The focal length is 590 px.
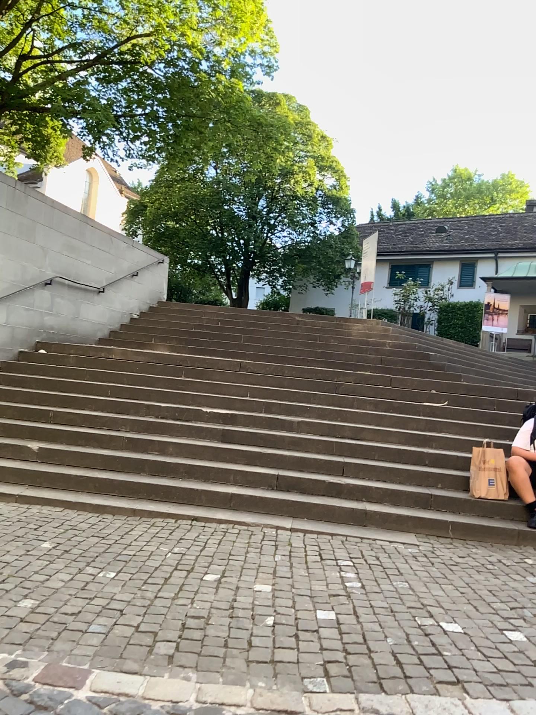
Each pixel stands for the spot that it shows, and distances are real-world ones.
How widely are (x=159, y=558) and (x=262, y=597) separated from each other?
84 cm

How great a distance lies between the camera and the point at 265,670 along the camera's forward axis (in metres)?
2.60

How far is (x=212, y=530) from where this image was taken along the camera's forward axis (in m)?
4.57

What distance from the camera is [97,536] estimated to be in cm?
421

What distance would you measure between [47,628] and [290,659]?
1155mm

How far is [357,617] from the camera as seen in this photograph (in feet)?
10.4

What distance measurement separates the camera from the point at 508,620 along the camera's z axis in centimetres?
329

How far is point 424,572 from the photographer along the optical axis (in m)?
3.94

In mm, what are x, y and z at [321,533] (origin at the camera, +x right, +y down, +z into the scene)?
(427, 1448, 4676)

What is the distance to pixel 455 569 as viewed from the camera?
4.05 meters

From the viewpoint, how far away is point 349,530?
4797mm

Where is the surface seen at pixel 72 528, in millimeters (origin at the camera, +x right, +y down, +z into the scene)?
(-1424, 1304, 4344)

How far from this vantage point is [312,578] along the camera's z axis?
3688mm

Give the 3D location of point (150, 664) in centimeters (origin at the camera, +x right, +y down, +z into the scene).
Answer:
(-50, 136, 256)
